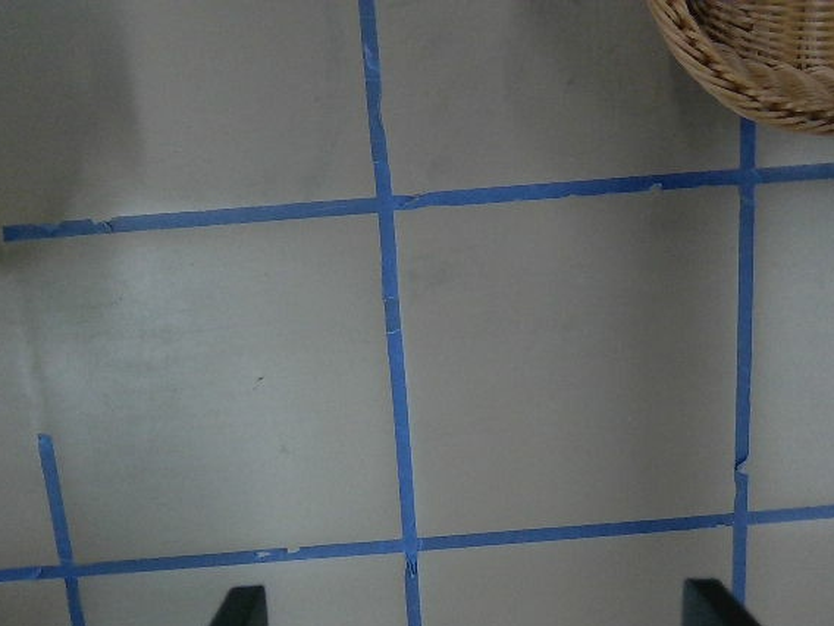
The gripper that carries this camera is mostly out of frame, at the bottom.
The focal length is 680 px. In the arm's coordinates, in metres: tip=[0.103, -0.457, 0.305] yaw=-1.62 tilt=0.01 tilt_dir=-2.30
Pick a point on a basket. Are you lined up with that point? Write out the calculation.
Basket: at (793, 65)
Going straight down, the gripper lands at: (433, 383)
Offset right in the picture ≈ 0.225 m
Offset up in the picture ≈ 0.198 m
Picture right, in the arm's axes = (cos(yaw), sin(yaw)) = (cos(-1.62), sin(-1.62)) = (-0.049, -0.999)
Picture up, in the arm's axes = (-sin(yaw), cos(yaw)) = (0.999, -0.049)
Move = offset right × picture right + offset up × picture up = 0.225 × (-0.049, -0.999) + 0.198 × (0.999, -0.049) = (0.187, -0.234) m
New position = tip + move = (0.103, -0.457) + (0.187, -0.234) = (0.290, -0.691) m
Distance to move = √(0.187² + (-0.234)²) = 0.300 m
Lined up (within 0.02 m)? 0.300 ≥ 0.02, so no
